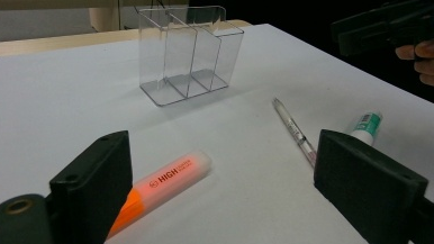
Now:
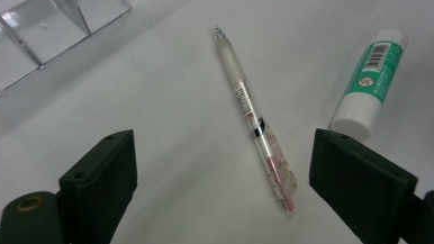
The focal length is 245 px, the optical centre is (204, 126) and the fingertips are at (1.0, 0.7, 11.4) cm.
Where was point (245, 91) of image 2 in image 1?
[293, 123]
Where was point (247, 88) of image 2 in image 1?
[294, 122]
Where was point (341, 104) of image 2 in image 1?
[349, 133]
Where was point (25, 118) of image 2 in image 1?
[178, 116]
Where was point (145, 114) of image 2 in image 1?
[238, 127]
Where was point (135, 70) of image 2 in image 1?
[232, 108]
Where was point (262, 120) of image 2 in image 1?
[304, 136]
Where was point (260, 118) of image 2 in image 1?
[303, 135]
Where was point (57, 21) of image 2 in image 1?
[193, 84]
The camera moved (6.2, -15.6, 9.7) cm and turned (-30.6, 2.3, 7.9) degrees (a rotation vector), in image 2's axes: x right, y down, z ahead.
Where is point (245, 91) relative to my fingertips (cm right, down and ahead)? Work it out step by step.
Match in image 1: (293, 123)
Lens distortion: small
With the camera's turn undone = (293, 123) rotated by (30.6, -2.3, -7.9) degrees = (285, -36)
Disparity in y = -36 − 91 = -127 px
Pixels from centre = -36 − 126 = -162 px
Depth = (focal length × move down − pixels from centre × move ahead) / disparity = (245 × (-15.6) − (-162) × 9.7) / (-127) = (-3822 − (-1571.4)) / (-127) = -2250.6 / (-127) = 17.7 cm
Right of the camera = (x − centre x) × depth / focal length = (245 − 204) × 17.7 / 245 = 3.0 cm
Down from the camera = (y − centre y) × depth / focal length = (91 − 126) × 17.7 / 245 = -2.5 cm
From the fingertips = (right, down, depth) − fingertips = (3.0, -2.5, 17.7) − (1.0, 0.7, 11.4) = (2.0, -3.2, 6.3) cm
Is that point where the fingertips would close? no
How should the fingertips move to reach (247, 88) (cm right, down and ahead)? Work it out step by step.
Match in image 1: (294, 122)
Lens distortion: small
With the camera's turn undone = (294, 122) rotated by (30.6, -2.3, -7.9) degrees = (287, -38)
Disparity in y = -38 − 88 = -126 px
Pixels from centre = -38 − 126 = -164 px
Depth = (focal length × move down − pixels from centre × move ahead) / disparity = (245 × (-15.6) − (-164) × 9.7) / (-126) = (-3822 − (-1590.8)) / (-126) = -2231.2 / (-126) = 17.7 cm
Right of the camera = (x − centre x) × depth / focal length = (247 − 204) × 17.7 / 245 = 3.1 cm
Down from the camera = (y − centre y) × depth / focal length = (88 − 126) × 17.7 / 245 = -2.7 cm
From the fingertips = (right, down, depth) − fingertips = (3.1, -2.7, 17.7) − (1.0, 0.7, 11.4) = (2.1, -3.4, 6.3) cm
Is that point where the fingertips would close? no
